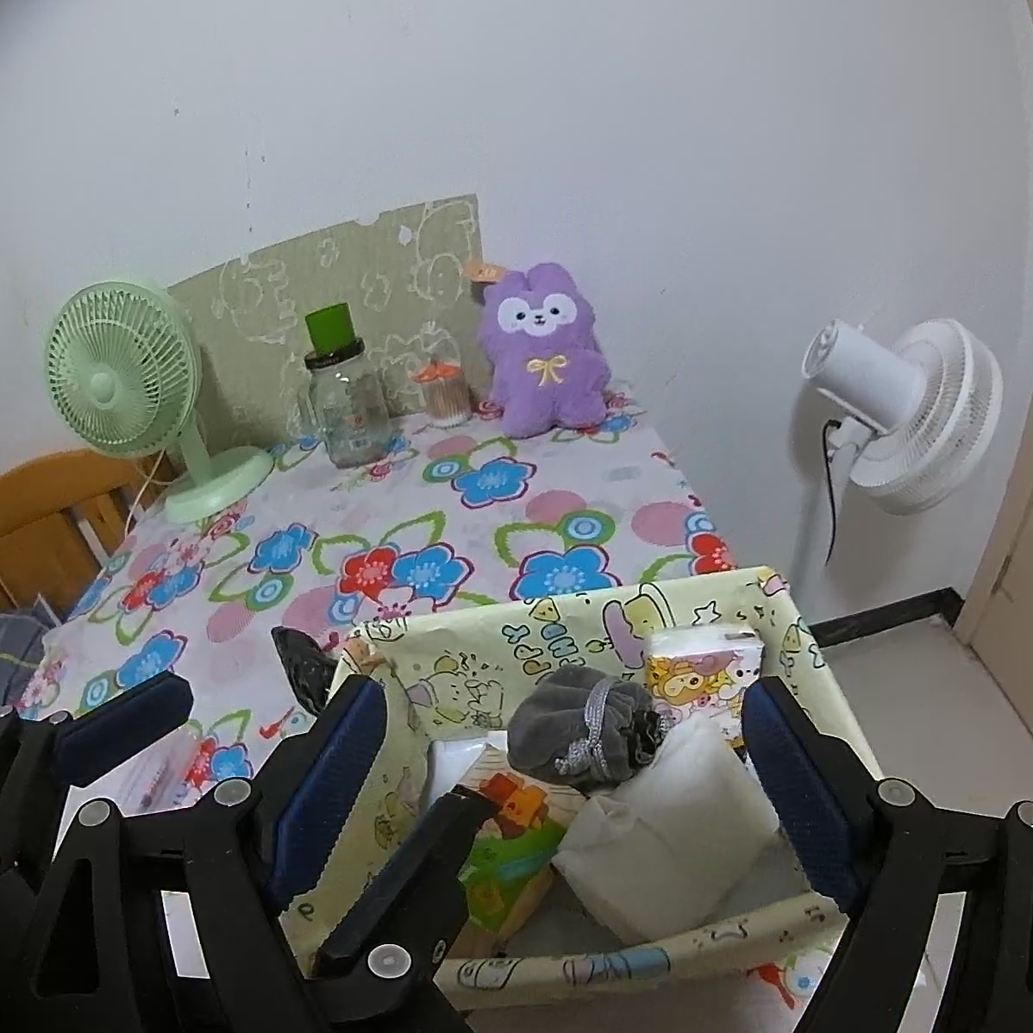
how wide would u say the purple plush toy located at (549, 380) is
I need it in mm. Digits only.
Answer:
124
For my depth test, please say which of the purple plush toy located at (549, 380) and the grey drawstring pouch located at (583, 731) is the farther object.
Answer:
purple plush toy
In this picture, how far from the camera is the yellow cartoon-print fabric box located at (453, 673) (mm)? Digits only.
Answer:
239
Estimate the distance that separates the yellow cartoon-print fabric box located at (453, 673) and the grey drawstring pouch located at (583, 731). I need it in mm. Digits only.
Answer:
75
